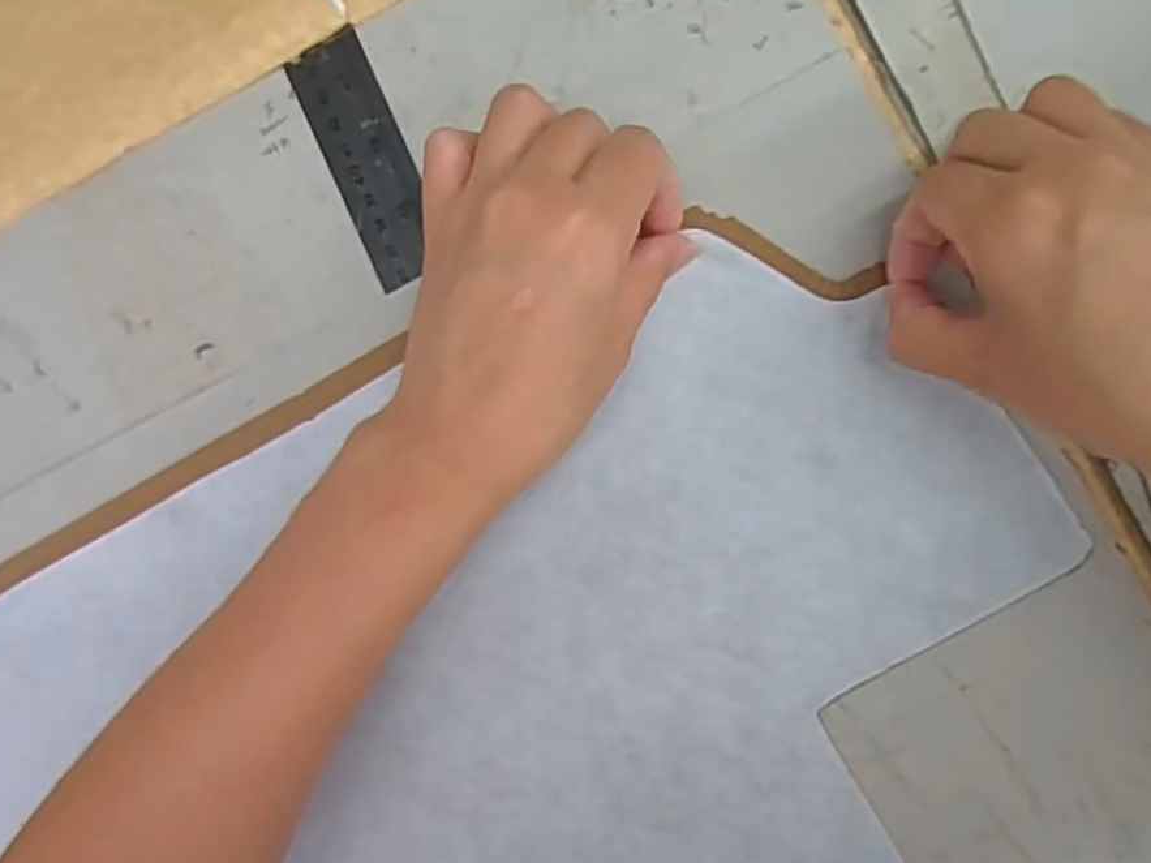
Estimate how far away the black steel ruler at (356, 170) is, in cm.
30.6
